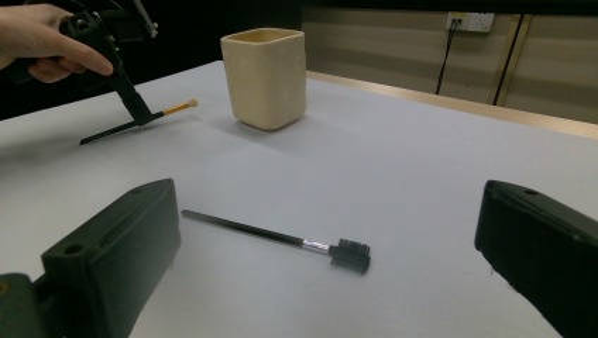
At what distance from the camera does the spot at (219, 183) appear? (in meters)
0.30

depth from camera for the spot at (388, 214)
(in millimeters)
254

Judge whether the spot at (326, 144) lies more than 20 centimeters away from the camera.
Yes.

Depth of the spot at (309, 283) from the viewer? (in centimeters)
20

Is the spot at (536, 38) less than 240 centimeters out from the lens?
Yes.

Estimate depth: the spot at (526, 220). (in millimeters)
71

